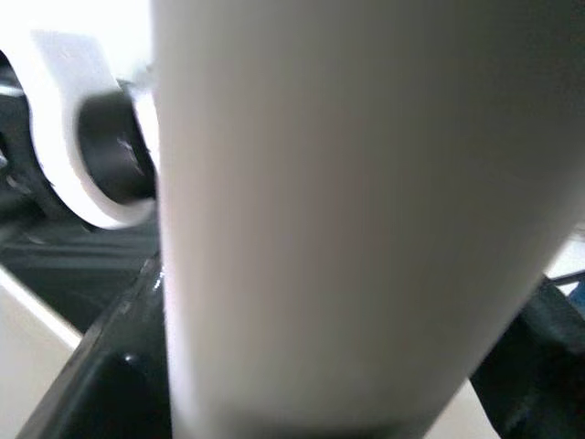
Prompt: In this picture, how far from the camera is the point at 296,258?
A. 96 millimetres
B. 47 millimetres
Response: B. 47 millimetres

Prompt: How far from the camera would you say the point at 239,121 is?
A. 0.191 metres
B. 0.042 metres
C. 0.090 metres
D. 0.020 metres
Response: B. 0.042 metres

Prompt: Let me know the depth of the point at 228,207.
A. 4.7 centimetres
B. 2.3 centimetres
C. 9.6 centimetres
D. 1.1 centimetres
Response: A. 4.7 centimetres

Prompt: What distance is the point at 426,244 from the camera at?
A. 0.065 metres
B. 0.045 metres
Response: B. 0.045 metres

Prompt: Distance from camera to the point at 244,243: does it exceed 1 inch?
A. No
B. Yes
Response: B. Yes

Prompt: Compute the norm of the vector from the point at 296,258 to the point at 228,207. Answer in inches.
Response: 0.4 inches

